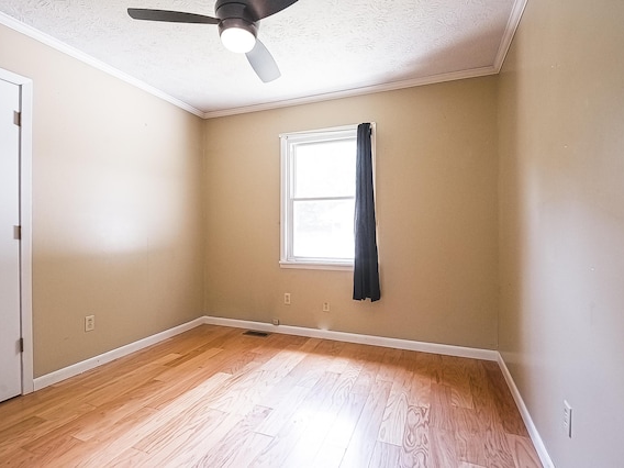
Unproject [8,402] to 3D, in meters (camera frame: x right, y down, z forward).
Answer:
(-2.06, 1.14, 2.05)

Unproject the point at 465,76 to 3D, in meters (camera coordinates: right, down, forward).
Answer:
(1.39, -1.44, 2.85)

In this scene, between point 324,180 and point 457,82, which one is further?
point 324,180

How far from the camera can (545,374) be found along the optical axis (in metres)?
1.57

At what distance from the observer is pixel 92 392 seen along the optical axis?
7.26ft

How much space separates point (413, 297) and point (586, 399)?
1874 millimetres

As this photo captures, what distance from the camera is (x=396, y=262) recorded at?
3090 millimetres

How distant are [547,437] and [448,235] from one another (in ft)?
5.58

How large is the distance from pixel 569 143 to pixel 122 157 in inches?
128

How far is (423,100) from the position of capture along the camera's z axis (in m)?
3.01

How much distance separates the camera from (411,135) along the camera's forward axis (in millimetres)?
3044

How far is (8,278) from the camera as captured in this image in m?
2.06

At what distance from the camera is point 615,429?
98 cm

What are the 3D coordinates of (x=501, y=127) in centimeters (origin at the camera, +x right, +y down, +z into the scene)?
(158, -88, 262)

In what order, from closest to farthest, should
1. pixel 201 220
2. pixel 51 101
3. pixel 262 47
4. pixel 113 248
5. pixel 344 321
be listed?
pixel 262 47, pixel 51 101, pixel 113 248, pixel 344 321, pixel 201 220

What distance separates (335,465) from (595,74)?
6.46 feet

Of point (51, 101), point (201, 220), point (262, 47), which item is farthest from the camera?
point (201, 220)

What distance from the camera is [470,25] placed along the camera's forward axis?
2.21 meters

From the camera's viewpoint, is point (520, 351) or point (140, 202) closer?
point (520, 351)

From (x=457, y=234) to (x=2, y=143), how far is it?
358 cm

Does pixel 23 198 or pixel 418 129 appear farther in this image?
pixel 418 129

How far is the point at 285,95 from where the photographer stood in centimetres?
334

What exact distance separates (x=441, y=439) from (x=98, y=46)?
3622mm
